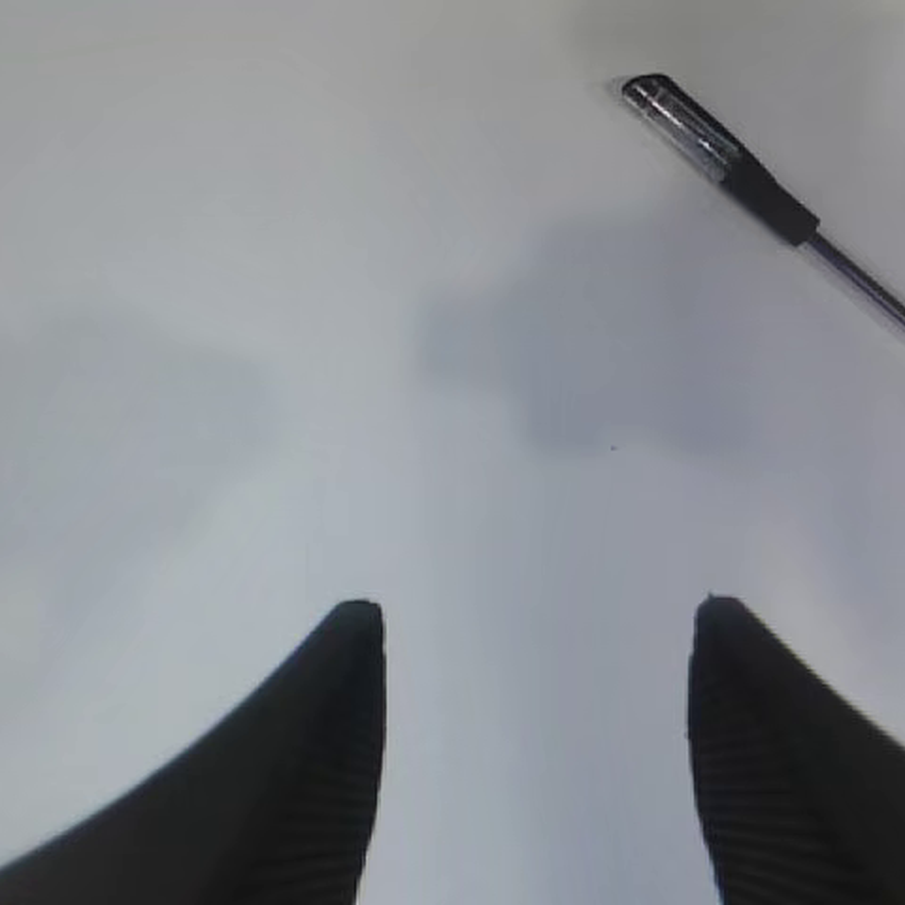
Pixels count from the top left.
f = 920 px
the move, not forward, that aims the claw at the pen located at x=681, y=121, in m? A rough figure will do. Format: JSON Positive means left and down.
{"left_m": -0.04, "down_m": -0.06}
Is the gripper going to be short of the pen located at x=681, y=121 even after moving 0.36m in the direction it points? Format: JSON
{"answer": false}
